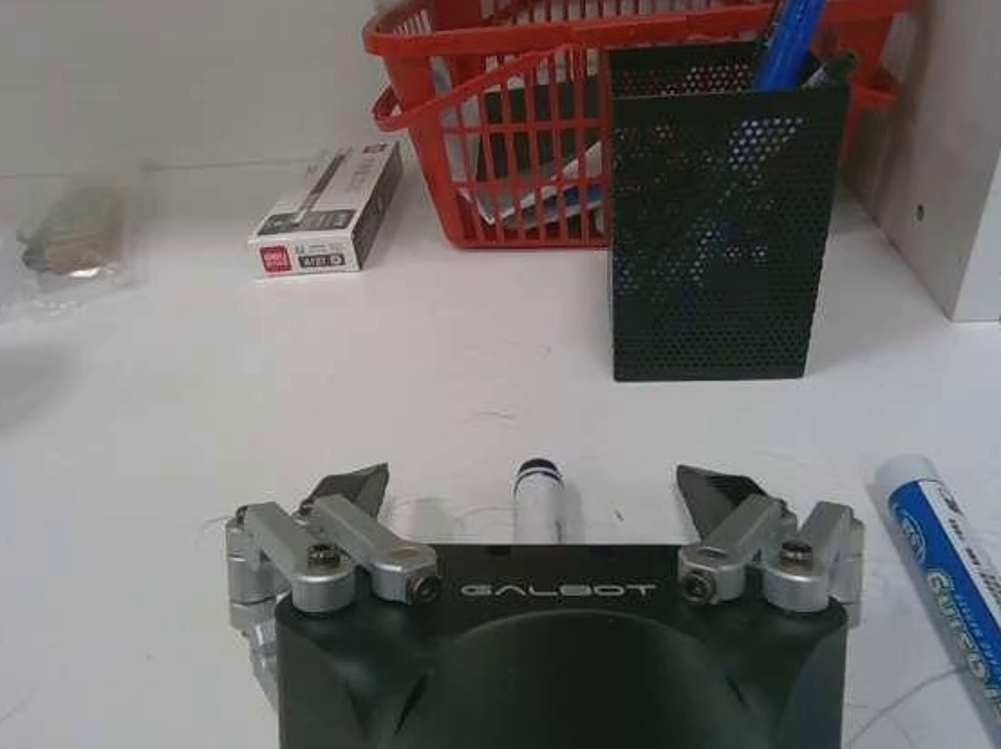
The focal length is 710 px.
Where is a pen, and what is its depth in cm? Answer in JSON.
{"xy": [539, 506], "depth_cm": 21.3}
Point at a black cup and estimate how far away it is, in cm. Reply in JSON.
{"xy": [710, 208], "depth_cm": 23.2}
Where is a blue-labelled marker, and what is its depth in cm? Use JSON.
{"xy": [960, 576], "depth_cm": 17.2}
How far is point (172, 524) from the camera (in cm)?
23.3
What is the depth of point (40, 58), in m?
0.52
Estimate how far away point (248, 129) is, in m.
0.53
